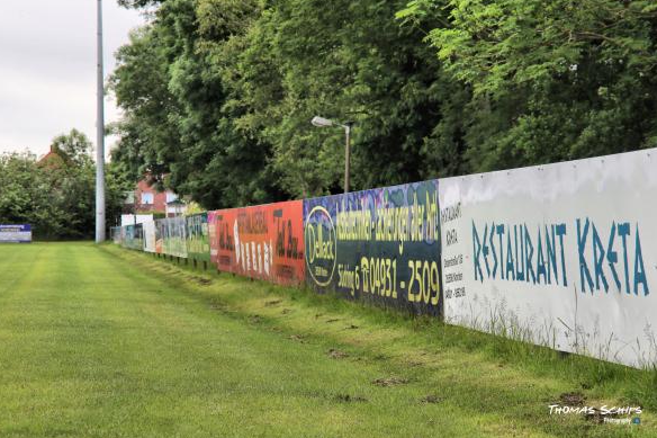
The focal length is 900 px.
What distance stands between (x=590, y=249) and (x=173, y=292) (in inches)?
646

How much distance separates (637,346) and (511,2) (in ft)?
47.7

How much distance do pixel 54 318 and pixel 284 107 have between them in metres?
30.1

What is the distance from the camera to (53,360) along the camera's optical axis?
10484mm

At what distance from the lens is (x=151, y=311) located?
57.7 ft

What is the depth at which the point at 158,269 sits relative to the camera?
1406 inches

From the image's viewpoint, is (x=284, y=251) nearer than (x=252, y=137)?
Yes

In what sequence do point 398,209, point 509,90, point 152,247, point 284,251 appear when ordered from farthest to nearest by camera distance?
point 152,247, point 509,90, point 284,251, point 398,209

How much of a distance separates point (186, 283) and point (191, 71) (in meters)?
27.9

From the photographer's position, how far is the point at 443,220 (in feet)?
40.9

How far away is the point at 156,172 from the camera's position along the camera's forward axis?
226 ft

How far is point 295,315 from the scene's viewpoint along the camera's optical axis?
16.5 meters

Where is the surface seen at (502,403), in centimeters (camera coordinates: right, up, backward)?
(154, -164, -802)

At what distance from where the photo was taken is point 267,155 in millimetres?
55101

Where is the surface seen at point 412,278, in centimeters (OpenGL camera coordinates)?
(125, -89, -1350)

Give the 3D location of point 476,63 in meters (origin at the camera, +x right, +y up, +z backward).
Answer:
(3.70, 3.88, -22.60)

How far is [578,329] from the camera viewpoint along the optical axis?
8.97m

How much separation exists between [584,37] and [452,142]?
34.5 ft

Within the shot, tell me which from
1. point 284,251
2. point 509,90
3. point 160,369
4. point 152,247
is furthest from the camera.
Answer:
point 152,247

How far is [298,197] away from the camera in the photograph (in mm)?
56130

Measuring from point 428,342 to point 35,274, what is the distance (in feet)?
71.8

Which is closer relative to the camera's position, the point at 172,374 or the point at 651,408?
the point at 651,408

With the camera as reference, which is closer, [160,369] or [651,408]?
[651,408]
